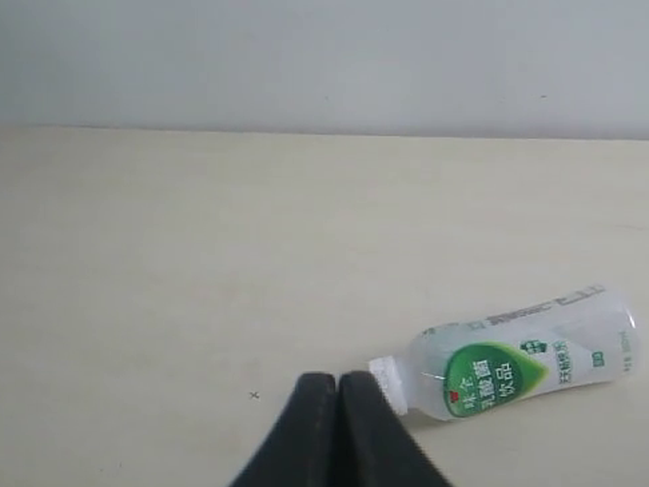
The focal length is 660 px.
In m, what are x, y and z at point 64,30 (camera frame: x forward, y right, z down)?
(0.868, -0.339, -0.279)

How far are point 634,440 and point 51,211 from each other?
0.680 meters

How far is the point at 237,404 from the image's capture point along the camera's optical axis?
0.522 metres

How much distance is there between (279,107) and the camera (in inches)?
32.60

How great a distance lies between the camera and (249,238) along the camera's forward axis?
691 millimetres

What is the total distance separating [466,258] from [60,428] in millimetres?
374

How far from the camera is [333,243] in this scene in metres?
0.654

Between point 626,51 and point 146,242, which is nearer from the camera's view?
point 626,51

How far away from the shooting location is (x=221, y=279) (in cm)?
64.7

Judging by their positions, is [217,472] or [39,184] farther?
[39,184]

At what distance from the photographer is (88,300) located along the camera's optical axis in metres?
0.666

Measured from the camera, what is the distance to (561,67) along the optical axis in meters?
0.661

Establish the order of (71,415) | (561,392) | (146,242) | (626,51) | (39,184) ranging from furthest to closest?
1. (39,184)
2. (146,242)
3. (626,51)
4. (71,415)
5. (561,392)

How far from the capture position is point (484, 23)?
0.658m

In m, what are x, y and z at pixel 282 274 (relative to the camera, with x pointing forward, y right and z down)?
(0.634, -0.041, 0.030)

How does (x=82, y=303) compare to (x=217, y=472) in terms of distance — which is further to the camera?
(x=82, y=303)

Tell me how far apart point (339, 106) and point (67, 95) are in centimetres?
42.1

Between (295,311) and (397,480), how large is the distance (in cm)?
51.1

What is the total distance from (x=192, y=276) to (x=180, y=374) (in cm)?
12.6

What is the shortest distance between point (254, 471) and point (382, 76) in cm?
70.0

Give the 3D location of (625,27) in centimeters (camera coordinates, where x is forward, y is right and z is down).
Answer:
(61.1, 27.9, -20.1)

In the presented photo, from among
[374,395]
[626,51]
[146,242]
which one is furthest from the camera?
[146,242]

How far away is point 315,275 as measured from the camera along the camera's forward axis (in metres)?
0.622
